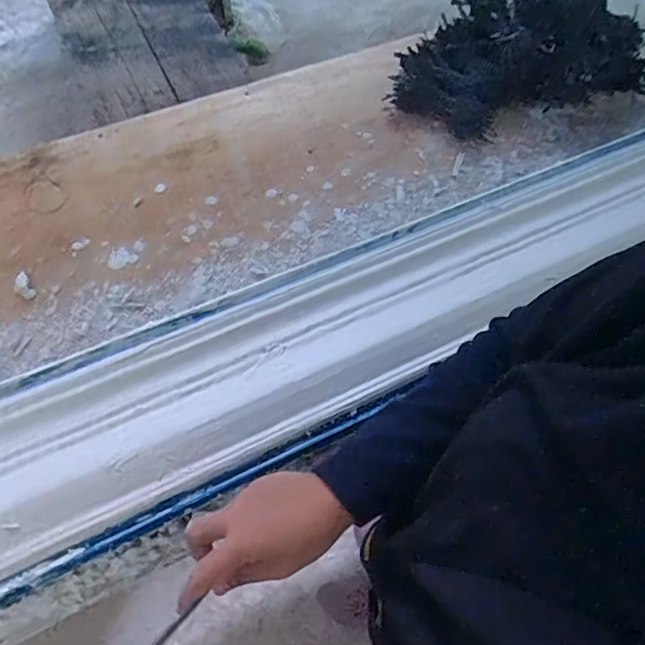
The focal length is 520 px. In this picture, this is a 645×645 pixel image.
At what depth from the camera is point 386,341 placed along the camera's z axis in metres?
0.57

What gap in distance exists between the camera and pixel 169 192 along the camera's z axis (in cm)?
73.3

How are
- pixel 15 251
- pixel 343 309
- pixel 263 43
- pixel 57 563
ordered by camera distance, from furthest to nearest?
pixel 263 43 > pixel 15 251 > pixel 343 309 > pixel 57 563

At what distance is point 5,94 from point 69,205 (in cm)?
154.9

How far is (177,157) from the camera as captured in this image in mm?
770

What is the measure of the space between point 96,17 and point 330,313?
120.8 centimetres

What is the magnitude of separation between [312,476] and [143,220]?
470mm

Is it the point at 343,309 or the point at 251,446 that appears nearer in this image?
the point at 251,446

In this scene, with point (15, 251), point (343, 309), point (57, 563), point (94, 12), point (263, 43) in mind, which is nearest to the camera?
point (57, 563)

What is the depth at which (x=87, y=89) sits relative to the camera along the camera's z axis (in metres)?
1.20

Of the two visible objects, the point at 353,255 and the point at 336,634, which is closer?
the point at 353,255

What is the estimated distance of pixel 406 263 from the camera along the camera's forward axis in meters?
0.62

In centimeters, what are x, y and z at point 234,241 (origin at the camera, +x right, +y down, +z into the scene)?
(-12.0, -11.1, 70.8)

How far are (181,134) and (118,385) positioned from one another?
428mm

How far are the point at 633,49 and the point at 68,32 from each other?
1223mm

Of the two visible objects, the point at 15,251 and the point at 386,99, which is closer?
the point at 15,251

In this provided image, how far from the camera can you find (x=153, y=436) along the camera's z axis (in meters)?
0.51

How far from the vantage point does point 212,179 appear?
751mm

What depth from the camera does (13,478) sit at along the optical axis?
48.8 centimetres

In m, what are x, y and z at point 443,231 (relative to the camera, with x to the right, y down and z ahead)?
(0.152, -0.113, 0.645)

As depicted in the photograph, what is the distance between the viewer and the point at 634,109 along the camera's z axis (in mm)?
825

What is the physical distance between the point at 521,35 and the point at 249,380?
2.242 feet

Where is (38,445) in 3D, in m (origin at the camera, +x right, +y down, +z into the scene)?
(-0.279, 0.121, 0.506)
